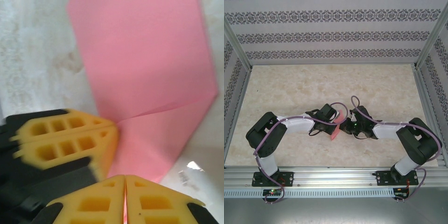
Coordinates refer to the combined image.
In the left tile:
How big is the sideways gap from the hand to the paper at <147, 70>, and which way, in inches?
right 0.5

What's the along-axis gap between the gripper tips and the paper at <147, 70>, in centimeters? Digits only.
3.9

